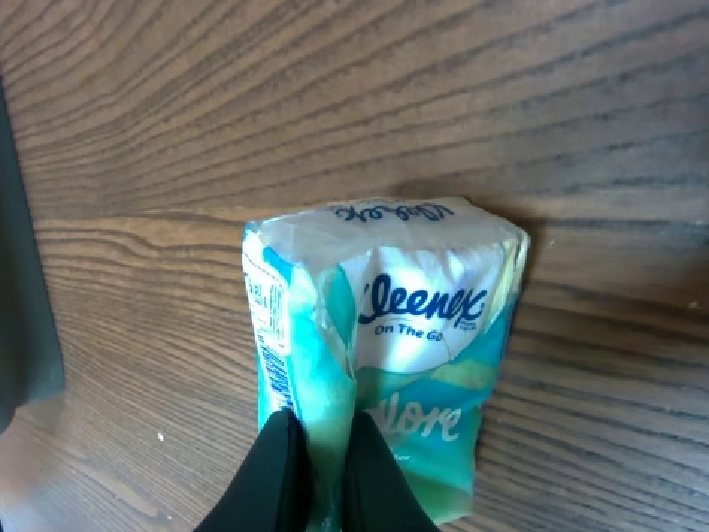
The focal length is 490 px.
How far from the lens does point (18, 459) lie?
447mm

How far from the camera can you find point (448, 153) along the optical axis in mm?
110

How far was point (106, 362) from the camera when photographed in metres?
0.26

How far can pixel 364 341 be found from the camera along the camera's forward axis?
0.292ft

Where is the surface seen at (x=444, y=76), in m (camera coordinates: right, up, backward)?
(0.019, 0.041, -0.106)

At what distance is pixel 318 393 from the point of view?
0.08 meters

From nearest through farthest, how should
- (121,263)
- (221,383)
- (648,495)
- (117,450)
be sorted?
(648,495) < (221,383) < (121,263) < (117,450)

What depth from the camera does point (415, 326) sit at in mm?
91

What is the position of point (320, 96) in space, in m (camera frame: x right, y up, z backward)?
(-0.009, 0.045, -0.128)

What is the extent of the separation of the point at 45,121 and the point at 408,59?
0.698 feet

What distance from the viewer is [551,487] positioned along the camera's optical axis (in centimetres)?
11.3

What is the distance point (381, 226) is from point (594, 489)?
0.07 m

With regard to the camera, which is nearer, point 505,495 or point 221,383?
point 505,495

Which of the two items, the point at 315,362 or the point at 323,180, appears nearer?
the point at 315,362

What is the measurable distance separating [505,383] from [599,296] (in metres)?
0.03

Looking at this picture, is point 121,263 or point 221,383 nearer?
point 221,383

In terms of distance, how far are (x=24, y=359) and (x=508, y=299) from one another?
291 millimetres

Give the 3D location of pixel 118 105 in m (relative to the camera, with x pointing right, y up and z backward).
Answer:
(-0.095, 0.065, -0.190)

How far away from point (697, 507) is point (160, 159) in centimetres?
18.4

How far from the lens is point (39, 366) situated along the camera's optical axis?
285 millimetres

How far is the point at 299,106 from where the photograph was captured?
0.13 meters

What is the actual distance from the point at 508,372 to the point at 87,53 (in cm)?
20.4

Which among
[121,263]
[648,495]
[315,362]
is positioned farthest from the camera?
[121,263]
